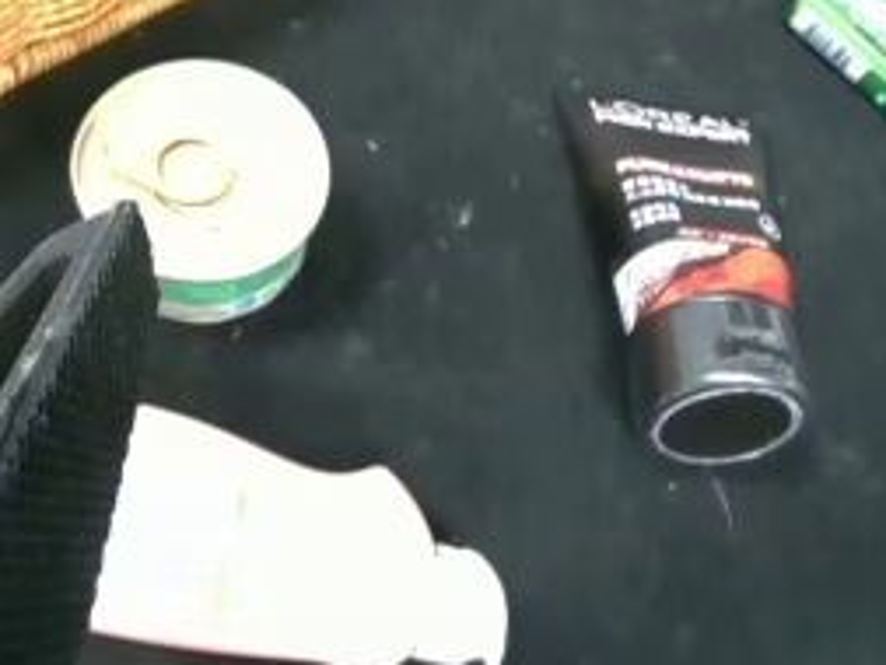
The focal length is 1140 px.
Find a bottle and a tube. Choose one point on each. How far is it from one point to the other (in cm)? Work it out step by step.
Bottle: at (278, 561), depth ≈ 26.4 cm
Tube: at (667, 162), depth ≈ 34.7 cm
Offset in the image plane ≈ 14.5 cm
Depth offset = 34.7 - 26.4 = 8.3 cm
Distance = √(offset in the image plane² + depth offset²) = √(14.5² + 8.3²) = 16.7 cm
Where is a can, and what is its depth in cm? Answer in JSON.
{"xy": [201, 145], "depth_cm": 29.8}
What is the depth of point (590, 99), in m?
0.369
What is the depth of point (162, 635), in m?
0.259
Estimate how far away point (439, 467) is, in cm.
31.2
